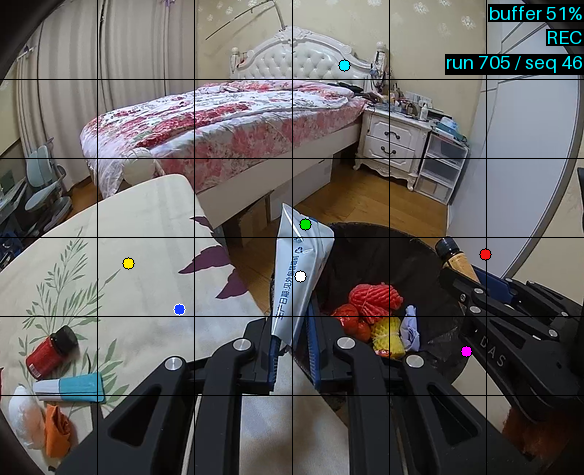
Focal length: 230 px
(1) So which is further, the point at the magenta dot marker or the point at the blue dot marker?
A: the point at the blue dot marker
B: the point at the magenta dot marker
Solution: B
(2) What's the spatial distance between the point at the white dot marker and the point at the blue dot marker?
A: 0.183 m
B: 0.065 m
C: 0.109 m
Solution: C
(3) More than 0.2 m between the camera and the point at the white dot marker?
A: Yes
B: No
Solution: B
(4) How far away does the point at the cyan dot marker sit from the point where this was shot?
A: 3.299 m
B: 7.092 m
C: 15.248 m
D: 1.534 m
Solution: D
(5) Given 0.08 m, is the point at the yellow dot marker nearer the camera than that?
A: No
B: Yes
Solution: A
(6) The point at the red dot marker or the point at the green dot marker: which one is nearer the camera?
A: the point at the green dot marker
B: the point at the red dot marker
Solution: A
